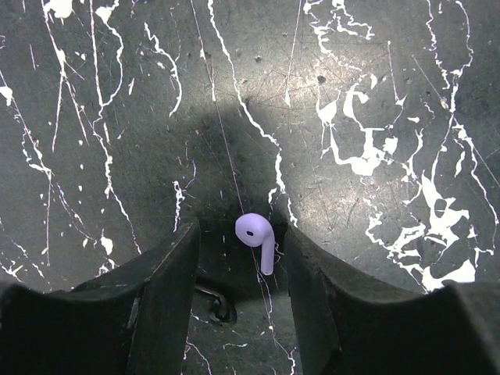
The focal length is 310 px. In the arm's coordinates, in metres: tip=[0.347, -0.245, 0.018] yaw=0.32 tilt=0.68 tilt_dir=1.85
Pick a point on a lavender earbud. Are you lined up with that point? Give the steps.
Lavender earbud: at (254, 230)
Going straight down, the gripper lands at: (240, 228)
Offset right in the picture ≈ 0.006 m
Offset up in the picture ≈ 0.000 m
Picture right, in the arm's axes = (cos(yaw), sin(yaw)) = (cos(0.32), sin(0.32)) = (0.949, 0.315)
Picture up, in the arm's axes = (-sin(yaw), cos(yaw)) = (-0.315, 0.949)
Move = offset right · picture right + offset up · picture up = 0.006 · (0.949, 0.315) + 0.000 · (-0.315, 0.949) = (0.006, 0.002) m
New position = tip + move = (0.347, -0.245) + (0.006, 0.002) = (0.353, -0.243) m
Length of the move = √(0.006² + 0.002²) = 0.006 m
Lined up (within 0.02 m)? 0.006 < 0.02, so yes
